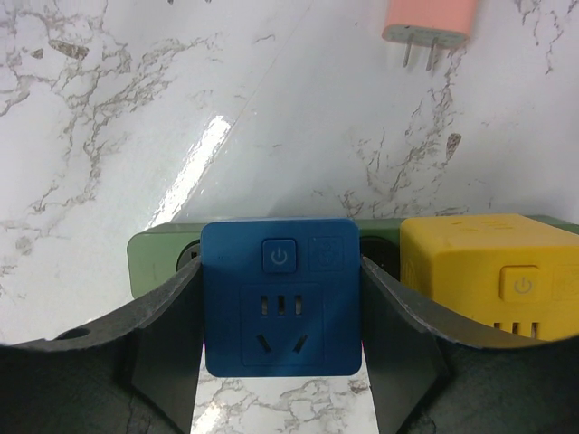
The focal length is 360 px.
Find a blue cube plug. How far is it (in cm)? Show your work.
Location: (282, 278)
Edge pixels: (203, 299), (359, 296)
Apparent size = √((359 − 203)² + (299 − 296)²) = 156 px
Real size ≈ 5.7 cm
Depth = focal length × real size ÷ apparent size = 360 × 5.7 ÷ 156 = 13.2 cm
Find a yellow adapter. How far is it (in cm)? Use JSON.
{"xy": [503, 270], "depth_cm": 12.1}
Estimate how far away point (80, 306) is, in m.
0.244
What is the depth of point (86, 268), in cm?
23.9
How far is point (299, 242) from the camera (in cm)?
12.8
